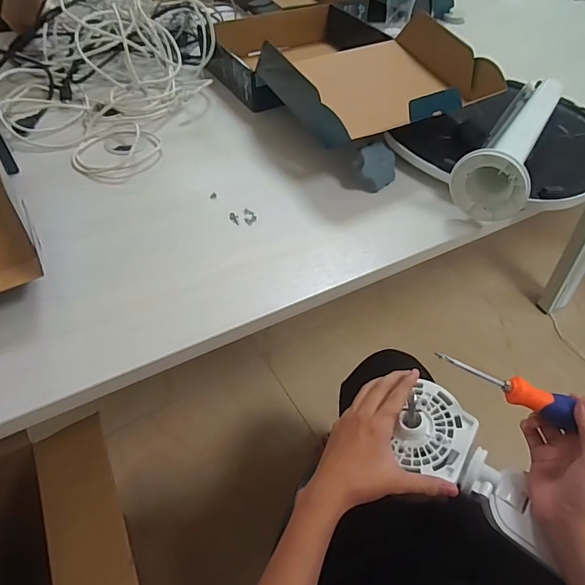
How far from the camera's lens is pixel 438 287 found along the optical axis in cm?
154.8

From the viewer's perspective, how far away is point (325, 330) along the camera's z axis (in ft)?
4.754

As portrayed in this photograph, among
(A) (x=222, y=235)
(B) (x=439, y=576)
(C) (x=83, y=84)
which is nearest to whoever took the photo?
(B) (x=439, y=576)

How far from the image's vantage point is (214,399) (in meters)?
1.250

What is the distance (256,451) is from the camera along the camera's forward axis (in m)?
1.197

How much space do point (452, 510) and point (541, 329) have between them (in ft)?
4.023

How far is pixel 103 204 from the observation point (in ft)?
2.089

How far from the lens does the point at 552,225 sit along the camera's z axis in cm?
136.8

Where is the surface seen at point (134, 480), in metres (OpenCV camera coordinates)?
(-0.382, 0.464, 1.070)

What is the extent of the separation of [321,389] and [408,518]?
85.2 centimetres

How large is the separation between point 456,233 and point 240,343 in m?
0.878

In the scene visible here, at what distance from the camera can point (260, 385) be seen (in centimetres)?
130.1

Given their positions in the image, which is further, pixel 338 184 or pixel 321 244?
pixel 338 184

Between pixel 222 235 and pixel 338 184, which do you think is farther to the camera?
pixel 338 184

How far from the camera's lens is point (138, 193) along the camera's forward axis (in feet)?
2.183

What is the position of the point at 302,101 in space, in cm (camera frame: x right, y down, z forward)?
(1.9, -32.3, 72.8)

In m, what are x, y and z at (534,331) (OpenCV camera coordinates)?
(0.865, 0.141, 1.459)

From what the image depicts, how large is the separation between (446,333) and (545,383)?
1.175ft

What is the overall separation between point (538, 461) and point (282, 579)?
0.302 meters

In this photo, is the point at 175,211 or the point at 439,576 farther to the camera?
the point at 175,211

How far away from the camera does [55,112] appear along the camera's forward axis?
816mm

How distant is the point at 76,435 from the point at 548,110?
945 millimetres

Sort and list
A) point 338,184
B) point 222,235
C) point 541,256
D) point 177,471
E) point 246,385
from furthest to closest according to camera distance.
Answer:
point 541,256 → point 246,385 → point 177,471 → point 338,184 → point 222,235
